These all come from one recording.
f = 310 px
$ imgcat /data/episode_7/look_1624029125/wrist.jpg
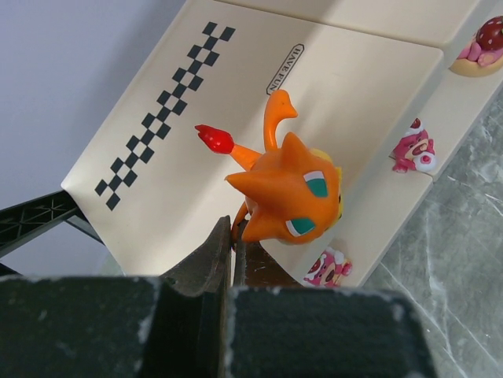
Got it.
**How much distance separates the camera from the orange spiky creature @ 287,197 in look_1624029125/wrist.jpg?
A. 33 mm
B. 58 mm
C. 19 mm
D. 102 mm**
D

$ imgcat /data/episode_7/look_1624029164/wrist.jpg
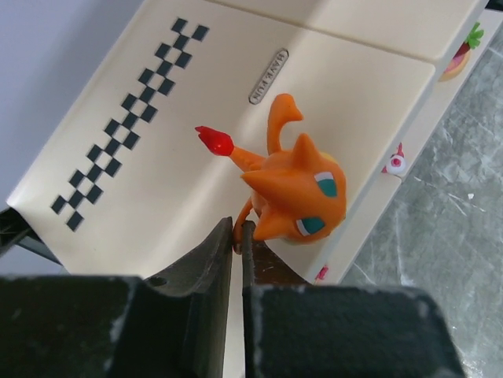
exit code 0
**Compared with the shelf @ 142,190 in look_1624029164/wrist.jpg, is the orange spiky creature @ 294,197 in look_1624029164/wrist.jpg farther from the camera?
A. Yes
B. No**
B

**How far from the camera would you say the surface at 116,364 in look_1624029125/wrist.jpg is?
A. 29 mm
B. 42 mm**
A

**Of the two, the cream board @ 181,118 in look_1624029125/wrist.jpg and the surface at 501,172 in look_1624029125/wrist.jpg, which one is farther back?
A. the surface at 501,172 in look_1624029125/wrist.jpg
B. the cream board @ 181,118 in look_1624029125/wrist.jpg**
A

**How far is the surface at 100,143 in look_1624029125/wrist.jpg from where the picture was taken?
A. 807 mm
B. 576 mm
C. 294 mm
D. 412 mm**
C

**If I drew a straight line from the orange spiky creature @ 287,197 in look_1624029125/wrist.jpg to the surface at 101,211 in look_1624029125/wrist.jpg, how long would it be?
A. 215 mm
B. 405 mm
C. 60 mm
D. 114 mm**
A

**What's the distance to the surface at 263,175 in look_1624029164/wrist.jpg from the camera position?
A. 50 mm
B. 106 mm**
B

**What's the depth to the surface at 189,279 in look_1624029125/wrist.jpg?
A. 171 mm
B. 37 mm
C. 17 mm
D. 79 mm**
D

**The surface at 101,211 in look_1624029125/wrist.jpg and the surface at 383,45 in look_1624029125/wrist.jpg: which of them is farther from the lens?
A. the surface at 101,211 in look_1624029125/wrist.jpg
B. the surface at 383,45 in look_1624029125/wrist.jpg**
A

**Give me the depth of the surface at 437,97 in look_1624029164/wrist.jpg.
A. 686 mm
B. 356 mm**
B

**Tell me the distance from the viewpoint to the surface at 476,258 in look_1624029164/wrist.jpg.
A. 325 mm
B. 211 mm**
A

